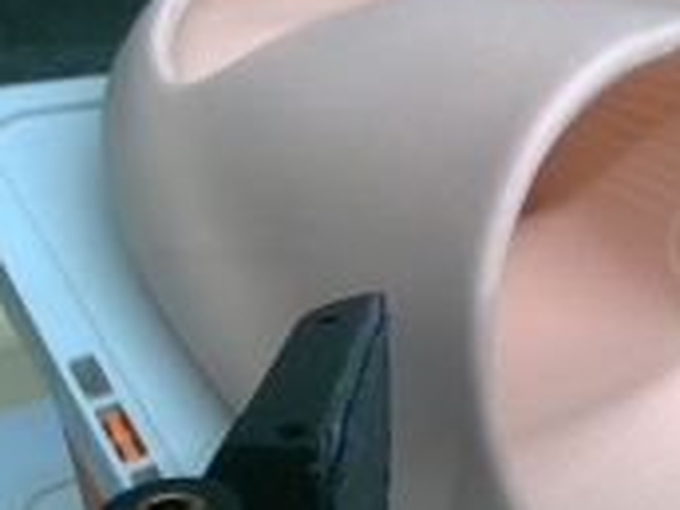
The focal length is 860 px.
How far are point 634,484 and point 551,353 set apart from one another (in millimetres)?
36

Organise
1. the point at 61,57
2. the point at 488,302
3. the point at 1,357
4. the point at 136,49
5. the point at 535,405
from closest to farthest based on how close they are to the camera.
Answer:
the point at 488,302 < the point at 535,405 < the point at 136,49 < the point at 1,357 < the point at 61,57

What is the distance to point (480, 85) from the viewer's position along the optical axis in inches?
5.06

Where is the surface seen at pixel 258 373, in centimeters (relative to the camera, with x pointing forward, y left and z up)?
(14.9, 1.3, -2.0)

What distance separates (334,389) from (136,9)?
1.93m

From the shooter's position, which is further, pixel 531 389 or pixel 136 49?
pixel 136 49

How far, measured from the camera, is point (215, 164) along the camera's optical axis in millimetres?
160

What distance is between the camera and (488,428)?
117 millimetres

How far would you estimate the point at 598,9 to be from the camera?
14.3 centimetres

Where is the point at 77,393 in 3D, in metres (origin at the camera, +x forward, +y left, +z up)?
(0.158, 0.045, -0.024)

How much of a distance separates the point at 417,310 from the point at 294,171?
0.119 ft

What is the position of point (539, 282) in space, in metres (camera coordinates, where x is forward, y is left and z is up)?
(0.182, -0.043, -0.006)

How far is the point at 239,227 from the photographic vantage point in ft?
0.50

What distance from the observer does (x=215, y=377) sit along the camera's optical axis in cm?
16.1

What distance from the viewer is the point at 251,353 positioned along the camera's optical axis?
0.492 ft

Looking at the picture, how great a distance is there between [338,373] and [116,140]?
0.378 ft

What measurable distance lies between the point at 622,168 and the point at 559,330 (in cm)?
4.2

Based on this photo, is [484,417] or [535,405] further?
[535,405]

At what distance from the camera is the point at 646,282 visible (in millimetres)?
174

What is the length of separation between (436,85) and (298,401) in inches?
2.82

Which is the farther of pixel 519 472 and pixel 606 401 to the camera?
pixel 606 401

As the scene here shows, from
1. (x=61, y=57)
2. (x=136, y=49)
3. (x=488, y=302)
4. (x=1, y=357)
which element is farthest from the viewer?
(x=61, y=57)

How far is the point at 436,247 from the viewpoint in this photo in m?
0.12
